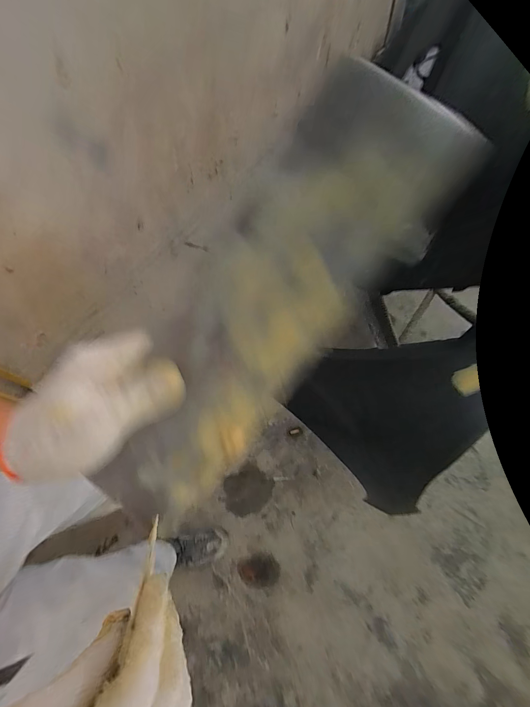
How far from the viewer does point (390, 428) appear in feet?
1.450

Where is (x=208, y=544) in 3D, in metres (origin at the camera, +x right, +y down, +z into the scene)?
(-0.194, 0.653, 0.991)

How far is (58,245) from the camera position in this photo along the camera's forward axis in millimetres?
1165

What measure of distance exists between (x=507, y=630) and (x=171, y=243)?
206.3 cm

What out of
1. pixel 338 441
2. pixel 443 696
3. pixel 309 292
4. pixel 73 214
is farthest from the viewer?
pixel 73 214

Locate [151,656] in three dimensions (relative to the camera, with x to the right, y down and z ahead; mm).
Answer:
(-62, 167, 160)

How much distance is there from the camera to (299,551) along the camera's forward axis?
1.011 meters

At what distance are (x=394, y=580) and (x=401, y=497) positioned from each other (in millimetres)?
601

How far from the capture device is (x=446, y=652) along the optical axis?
2.985 ft

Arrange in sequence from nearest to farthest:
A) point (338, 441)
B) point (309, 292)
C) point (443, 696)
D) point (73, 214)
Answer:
point (309, 292), point (338, 441), point (443, 696), point (73, 214)

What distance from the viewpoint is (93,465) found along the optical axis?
203 mm

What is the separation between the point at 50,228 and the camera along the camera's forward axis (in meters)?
1.113

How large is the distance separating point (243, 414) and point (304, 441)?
103.0 cm

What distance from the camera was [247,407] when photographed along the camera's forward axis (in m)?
0.202

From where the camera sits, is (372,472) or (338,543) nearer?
(372,472)

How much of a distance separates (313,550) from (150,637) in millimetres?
1016

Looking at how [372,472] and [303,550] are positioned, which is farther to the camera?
[303,550]

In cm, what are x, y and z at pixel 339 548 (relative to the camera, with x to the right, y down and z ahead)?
(25.8, 67.2, 100.2)

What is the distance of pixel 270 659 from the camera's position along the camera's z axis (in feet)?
2.931

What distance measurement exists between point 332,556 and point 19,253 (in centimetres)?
155.5

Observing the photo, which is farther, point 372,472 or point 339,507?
point 339,507

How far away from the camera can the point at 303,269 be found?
0.614 feet

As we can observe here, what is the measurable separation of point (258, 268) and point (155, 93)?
1.410m
